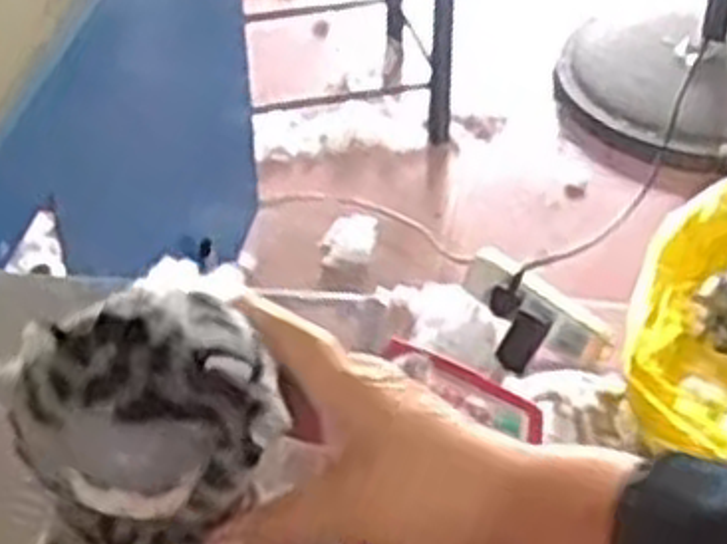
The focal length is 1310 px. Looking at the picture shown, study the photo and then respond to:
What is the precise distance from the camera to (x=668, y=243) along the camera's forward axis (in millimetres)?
1343

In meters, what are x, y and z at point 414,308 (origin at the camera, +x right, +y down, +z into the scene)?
(0.057, 0.041, 1.465)

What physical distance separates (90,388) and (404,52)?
1385 millimetres

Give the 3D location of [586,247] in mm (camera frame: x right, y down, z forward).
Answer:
(274, -30, 1588)

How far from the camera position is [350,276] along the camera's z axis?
1.546 meters

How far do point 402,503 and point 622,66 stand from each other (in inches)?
54.46

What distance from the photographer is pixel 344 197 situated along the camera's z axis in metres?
1.568

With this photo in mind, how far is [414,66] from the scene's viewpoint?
1.774 meters

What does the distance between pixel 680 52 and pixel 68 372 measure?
1.438 m

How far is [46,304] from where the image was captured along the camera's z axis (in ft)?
2.344

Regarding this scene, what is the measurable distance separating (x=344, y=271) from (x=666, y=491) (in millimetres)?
1132

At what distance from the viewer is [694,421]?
1.080 m

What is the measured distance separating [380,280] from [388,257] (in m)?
0.031

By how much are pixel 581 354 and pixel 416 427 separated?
920 mm

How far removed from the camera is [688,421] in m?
1.077

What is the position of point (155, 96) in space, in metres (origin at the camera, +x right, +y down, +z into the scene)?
(-0.205, -0.174, 1.299)

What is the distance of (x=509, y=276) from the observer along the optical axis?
4.629 ft

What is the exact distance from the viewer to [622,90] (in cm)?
174.8
